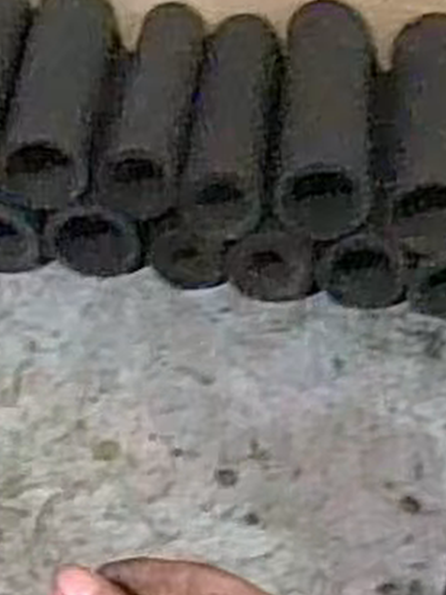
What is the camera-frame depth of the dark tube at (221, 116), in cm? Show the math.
Edge pixels: (239, 14), (217, 243)
Actual size parallel to the image plane: about 14.8 cm
Apparent size = sqrt((239 - 217)^2 + (243 - 14)^2) = 230 px
Focal length: about 1130 px
Distance = focal length * actual size / apparent size = 1130 * 14.8 / 230 = 72.7 cm
